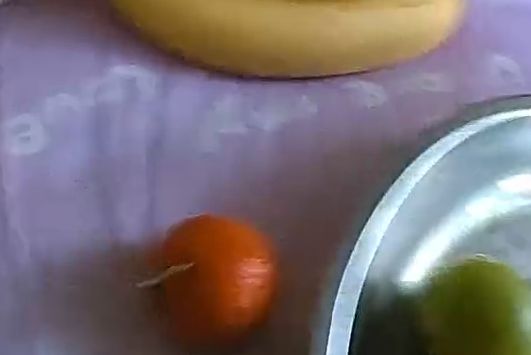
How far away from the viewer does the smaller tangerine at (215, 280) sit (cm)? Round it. 16
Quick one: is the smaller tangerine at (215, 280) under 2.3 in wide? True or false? True
